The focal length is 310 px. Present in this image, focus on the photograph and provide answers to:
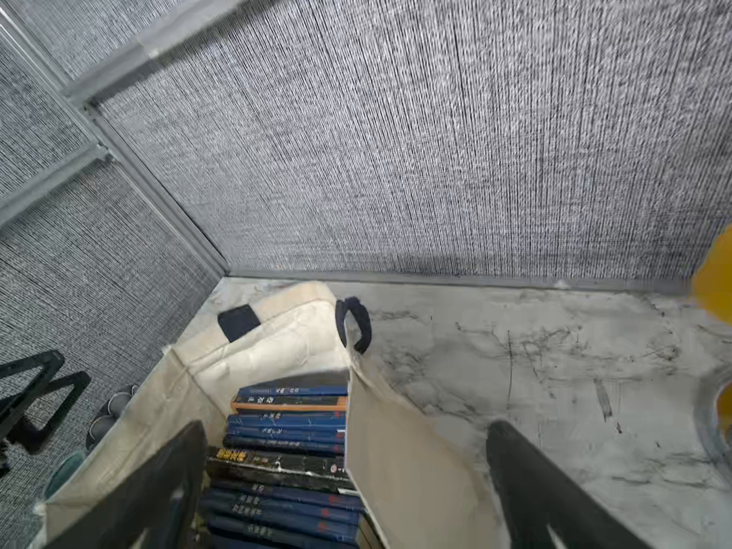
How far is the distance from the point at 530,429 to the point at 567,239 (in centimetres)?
26.3

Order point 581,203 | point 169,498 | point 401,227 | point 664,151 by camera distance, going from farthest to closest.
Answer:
point 401,227, point 581,203, point 664,151, point 169,498

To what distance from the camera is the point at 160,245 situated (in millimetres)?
720

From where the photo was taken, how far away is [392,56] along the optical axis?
38.0 centimetres

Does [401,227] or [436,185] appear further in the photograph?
[401,227]

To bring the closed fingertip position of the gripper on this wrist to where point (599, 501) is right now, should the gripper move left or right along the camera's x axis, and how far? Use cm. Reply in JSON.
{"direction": "right", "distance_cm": 23.5}

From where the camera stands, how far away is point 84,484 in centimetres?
23.9

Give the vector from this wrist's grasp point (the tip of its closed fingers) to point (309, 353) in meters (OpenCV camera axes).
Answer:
(-0.061, 0.035, 0.255)

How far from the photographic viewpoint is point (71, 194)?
58.3 centimetres

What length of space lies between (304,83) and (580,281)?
49.5cm

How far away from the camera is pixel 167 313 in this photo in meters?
0.738

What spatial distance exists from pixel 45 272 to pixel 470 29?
804 millimetres

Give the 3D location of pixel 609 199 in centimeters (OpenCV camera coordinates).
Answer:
(31.7, -9.2, 41.8)

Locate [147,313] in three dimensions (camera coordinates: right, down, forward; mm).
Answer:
(-519, 85, 702)

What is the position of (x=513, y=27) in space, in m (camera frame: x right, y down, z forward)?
(0.153, -0.241, 0.324)

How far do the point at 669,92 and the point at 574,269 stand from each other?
0.242m

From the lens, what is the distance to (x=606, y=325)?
427 millimetres

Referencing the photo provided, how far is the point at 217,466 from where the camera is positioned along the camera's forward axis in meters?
0.329

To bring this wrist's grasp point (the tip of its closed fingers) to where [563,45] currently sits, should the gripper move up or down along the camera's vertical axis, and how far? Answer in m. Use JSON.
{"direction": "up", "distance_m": 0.268}

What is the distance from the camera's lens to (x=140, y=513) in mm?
65

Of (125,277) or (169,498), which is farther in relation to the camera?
(125,277)

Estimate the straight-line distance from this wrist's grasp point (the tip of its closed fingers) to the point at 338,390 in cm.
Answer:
23.6

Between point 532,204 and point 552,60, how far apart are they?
0.577ft

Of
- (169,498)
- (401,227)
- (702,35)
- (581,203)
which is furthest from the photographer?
(401,227)

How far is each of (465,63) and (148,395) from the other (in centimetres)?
47.9

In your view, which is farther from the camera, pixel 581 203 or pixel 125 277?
pixel 125 277

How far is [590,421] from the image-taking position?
366 mm
